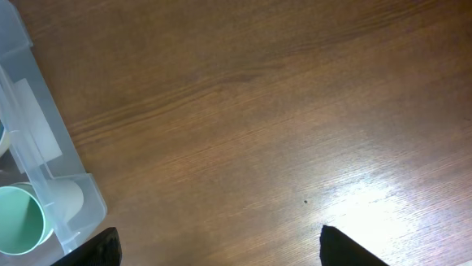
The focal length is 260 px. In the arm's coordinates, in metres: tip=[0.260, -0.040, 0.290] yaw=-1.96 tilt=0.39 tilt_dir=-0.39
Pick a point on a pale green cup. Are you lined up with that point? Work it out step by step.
Pale green cup: pixel (15, 227)
Where the gripper would land: (215, 160)
Error right in the picture ~ -0.232 m
Error up in the picture ~ -0.070 m
Picture right, in the arm's axes = (cos(yaw), sin(yaw)) = (cos(-1.96), sin(-1.96)) = (-0.379, -0.925)
Picture up, in the arm's axes = (-sin(yaw), cos(yaw)) = (0.925, -0.379)
Move = error right * picture right + error up * picture up = -0.232 * (-0.379, -0.925) + (-0.070) * (0.925, -0.379) = (0.023, 0.241) m
Goal = tip + move = (0.260, -0.040) + (0.023, 0.241) = (0.283, 0.201) m
Distance to move = sqrt(0.023**2 + 0.241**2) = 0.242 m
Lined up (within 0.02 m)? 0.242 >= 0.02, so no
